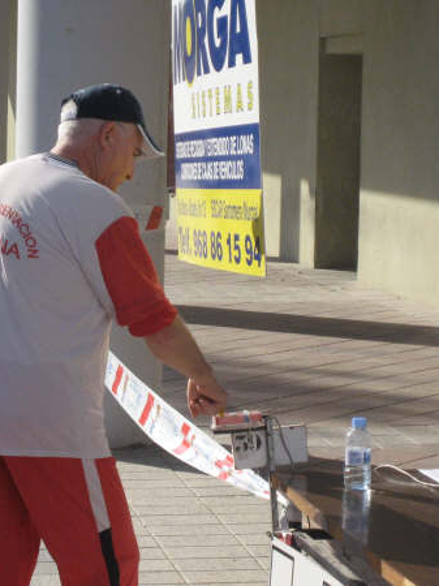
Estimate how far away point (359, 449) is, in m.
3.357
